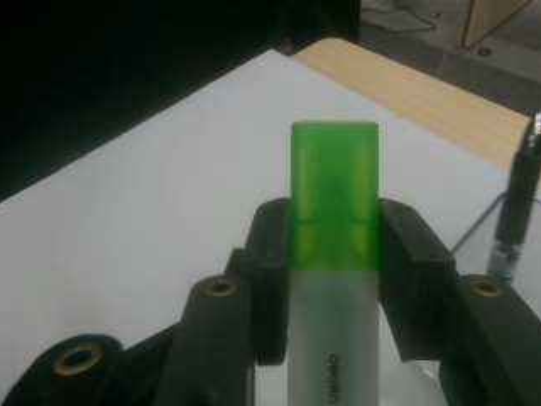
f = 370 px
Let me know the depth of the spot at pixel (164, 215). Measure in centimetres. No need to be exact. ~32 centimetres.
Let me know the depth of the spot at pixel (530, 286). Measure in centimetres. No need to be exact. ~22 centimetres.
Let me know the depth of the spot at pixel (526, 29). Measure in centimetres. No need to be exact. ~152 centimetres.
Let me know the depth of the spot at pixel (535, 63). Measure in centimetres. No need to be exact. ~138 centimetres.
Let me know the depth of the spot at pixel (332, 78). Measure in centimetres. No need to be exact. ~43 centimetres.
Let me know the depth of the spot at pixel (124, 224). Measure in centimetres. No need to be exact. ~32 centimetres.
